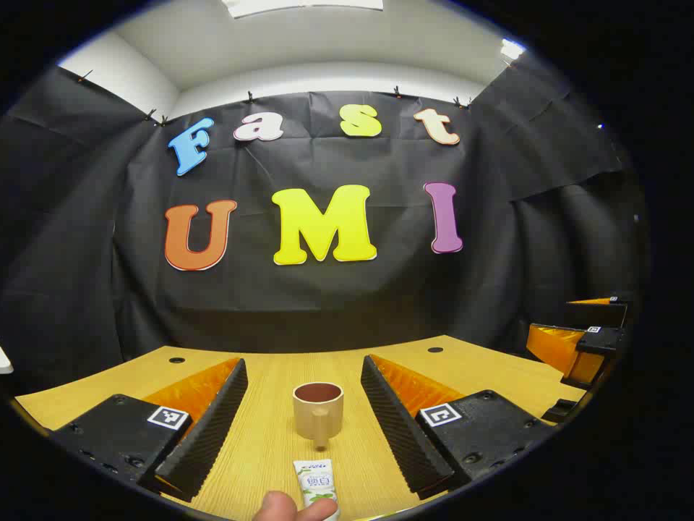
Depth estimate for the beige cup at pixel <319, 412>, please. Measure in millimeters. 250mm
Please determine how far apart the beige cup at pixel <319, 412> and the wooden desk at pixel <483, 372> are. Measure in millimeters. 429mm
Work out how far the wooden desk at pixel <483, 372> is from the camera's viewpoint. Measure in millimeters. 435mm
